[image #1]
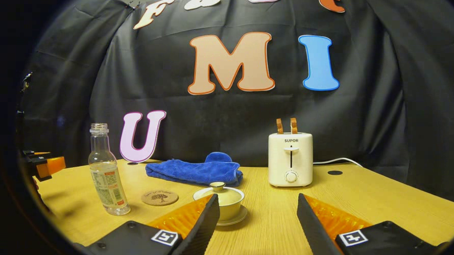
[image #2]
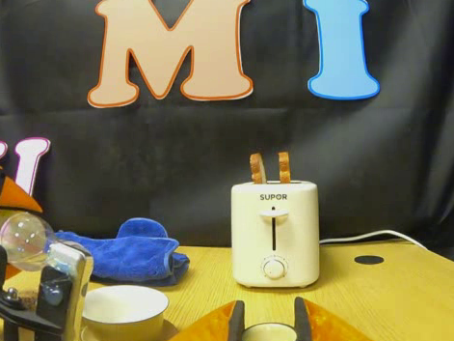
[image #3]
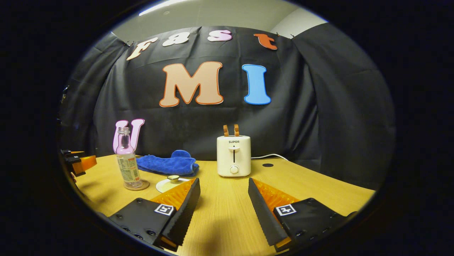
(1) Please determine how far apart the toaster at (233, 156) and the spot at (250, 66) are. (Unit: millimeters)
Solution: Approx. 661mm.
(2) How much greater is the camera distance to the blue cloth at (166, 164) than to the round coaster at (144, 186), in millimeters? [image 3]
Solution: Approx. 173mm.
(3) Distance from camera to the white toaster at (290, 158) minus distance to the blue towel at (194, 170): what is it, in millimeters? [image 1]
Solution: Approx. -93mm.
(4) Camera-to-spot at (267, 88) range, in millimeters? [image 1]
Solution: Approx. 670mm.
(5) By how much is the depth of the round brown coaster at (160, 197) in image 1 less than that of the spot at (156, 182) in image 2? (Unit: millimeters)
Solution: 370mm.
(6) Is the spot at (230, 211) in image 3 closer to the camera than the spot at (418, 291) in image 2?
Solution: Yes.
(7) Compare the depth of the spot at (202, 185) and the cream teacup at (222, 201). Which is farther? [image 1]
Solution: The spot at (202, 185).
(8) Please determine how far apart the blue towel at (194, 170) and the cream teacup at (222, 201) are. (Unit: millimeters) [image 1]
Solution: Approx. 302mm.
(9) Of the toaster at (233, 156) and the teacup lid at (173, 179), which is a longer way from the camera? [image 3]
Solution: The toaster.
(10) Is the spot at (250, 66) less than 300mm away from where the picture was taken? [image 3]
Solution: No.
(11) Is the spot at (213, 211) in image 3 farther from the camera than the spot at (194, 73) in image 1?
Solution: No.
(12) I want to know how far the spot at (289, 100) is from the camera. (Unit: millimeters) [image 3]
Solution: Approx. 675mm.
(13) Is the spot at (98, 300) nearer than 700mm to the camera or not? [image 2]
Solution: Yes.
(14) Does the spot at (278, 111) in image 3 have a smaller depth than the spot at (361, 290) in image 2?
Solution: No.
